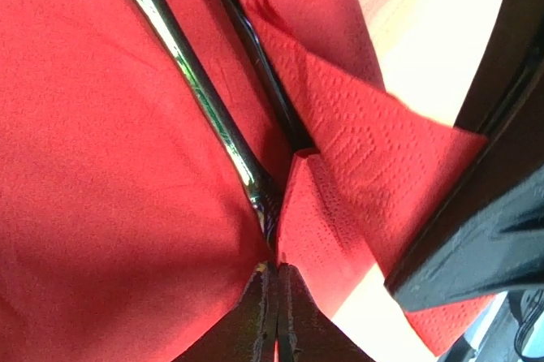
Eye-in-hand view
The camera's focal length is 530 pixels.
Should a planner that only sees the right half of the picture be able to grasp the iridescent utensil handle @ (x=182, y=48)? no
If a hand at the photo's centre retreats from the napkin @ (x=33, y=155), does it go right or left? right
